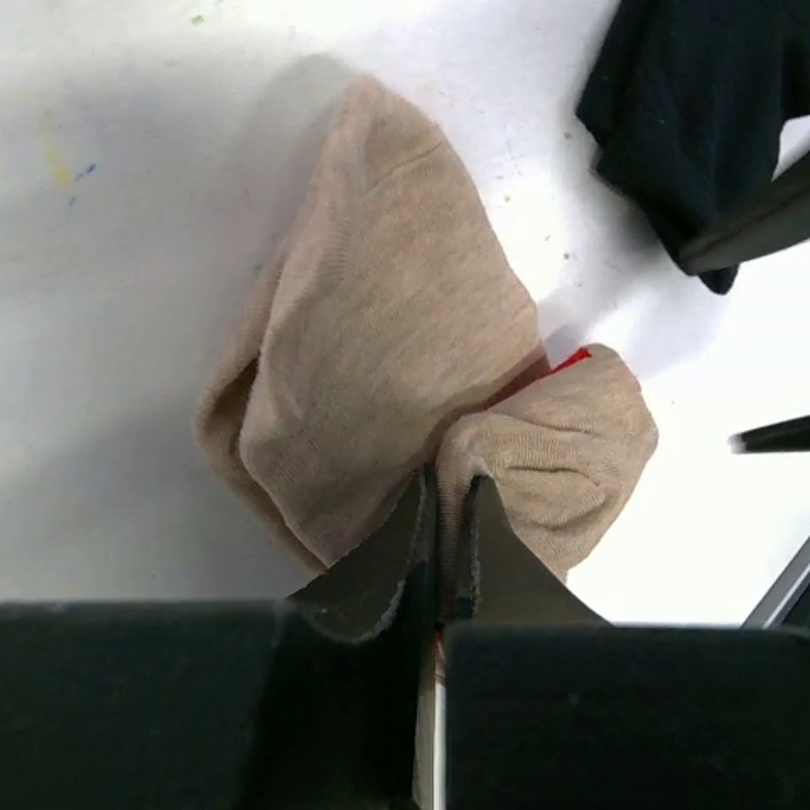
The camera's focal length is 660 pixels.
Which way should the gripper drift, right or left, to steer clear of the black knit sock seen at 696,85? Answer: Left
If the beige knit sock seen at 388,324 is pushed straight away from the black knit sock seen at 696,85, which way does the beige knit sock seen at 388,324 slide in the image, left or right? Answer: Left
